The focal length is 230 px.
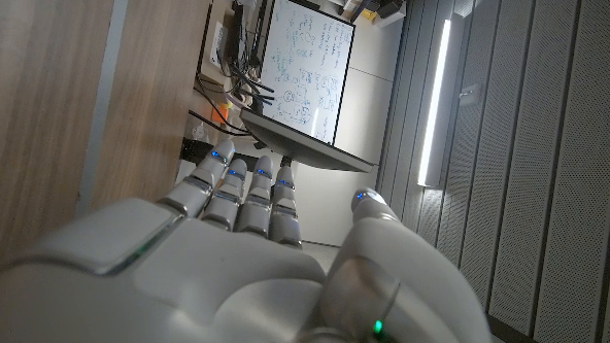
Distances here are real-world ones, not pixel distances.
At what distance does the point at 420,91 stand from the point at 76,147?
2427 millimetres

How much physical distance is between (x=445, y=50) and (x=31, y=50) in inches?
87.24

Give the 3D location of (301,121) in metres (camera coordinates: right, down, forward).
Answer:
(-0.036, -0.409, 2.024)

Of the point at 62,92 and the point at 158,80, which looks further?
the point at 158,80

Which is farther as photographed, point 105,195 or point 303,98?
point 303,98

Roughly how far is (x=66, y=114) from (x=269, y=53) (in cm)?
201.7

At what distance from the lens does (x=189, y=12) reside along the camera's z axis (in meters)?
0.365

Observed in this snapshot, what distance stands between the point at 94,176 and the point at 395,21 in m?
3.102

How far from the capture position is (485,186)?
56.75 inches

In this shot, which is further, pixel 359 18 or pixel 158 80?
pixel 359 18

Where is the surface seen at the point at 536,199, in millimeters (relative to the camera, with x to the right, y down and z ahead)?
(1170, 133, 1197)

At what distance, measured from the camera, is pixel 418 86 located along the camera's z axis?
2205mm

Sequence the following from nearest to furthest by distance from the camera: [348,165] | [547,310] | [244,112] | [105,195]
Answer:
[105,195]
[244,112]
[348,165]
[547,310]

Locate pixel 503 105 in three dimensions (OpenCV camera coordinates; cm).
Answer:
(120.7, -36.9, 144.7)

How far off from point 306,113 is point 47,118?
194.7 cm

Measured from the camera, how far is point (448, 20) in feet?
6.014

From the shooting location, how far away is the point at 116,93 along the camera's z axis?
21.7 cm

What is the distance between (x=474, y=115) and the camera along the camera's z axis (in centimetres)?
160.5

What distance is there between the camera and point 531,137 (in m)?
1.274

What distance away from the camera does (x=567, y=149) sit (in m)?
1.128

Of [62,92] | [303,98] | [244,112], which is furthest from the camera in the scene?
[303,98]

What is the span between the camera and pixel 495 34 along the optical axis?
159.1 centimetres

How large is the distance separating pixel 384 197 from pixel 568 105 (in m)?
1.365
